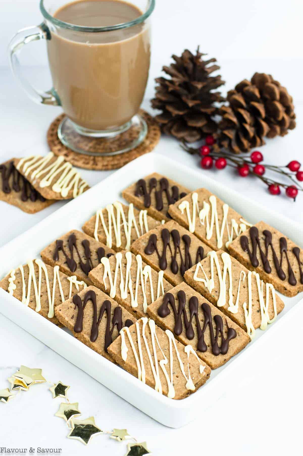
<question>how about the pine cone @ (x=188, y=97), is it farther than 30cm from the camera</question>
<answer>Yes</answer>
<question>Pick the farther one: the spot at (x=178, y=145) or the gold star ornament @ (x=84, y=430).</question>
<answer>The spot at (x=178, y=145)</answer>
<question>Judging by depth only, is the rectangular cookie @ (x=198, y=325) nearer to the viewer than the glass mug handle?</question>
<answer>Yes</answer>
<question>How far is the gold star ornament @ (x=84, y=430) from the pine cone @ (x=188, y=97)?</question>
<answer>32.4cm</answer>
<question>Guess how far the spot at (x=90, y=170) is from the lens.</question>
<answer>70.5cm</answer>
